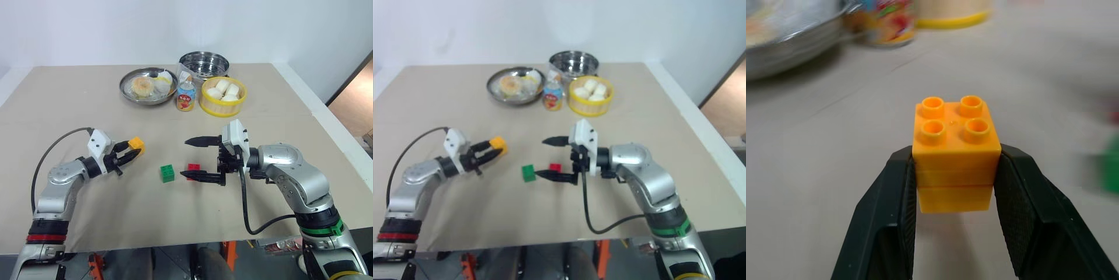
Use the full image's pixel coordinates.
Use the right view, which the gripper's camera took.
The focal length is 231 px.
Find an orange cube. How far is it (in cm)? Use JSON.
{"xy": [956, 152], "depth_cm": 8.2}
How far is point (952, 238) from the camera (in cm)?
10.4
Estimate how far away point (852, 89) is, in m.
0.230
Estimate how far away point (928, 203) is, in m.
0.103
